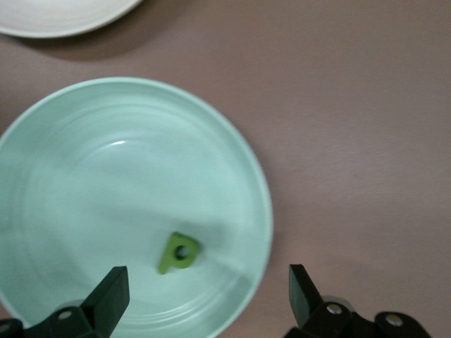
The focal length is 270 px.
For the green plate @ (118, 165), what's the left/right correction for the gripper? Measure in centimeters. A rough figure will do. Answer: 7 centimeters to the left
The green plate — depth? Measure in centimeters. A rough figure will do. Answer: 20 centimeters
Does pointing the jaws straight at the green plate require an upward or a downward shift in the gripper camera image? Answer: up
